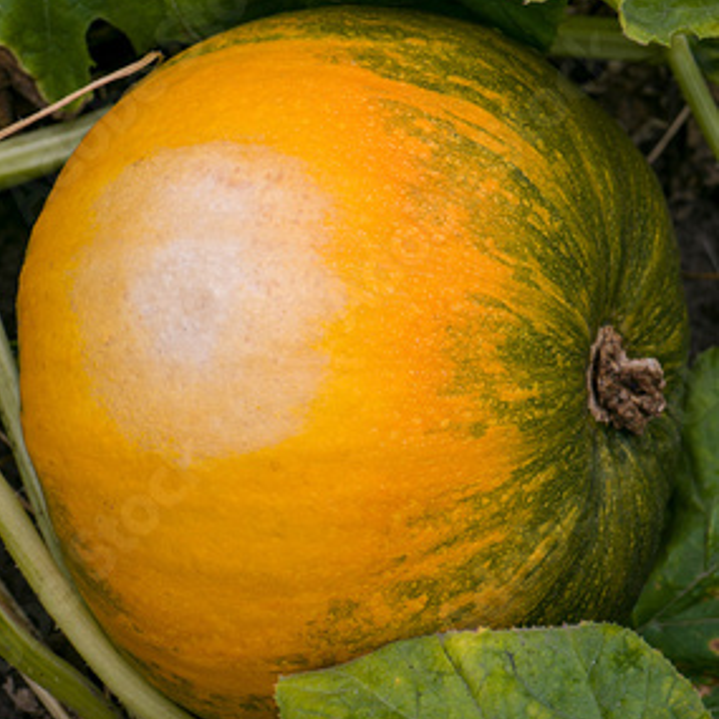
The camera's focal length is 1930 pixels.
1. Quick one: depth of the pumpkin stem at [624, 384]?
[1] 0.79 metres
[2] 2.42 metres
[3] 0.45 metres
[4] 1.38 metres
[1] 0.79 metres
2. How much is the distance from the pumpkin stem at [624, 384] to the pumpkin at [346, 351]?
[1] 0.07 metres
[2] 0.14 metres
[2] 0.14 metres
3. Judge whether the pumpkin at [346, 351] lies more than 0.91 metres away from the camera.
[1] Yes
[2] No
[2] No
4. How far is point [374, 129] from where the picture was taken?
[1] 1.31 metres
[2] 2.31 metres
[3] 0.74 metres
[3] 0.74 metres
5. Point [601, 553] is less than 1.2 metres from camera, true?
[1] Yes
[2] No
[1] Yes
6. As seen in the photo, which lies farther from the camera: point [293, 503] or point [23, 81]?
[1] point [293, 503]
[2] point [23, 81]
[2] point [23, 81]
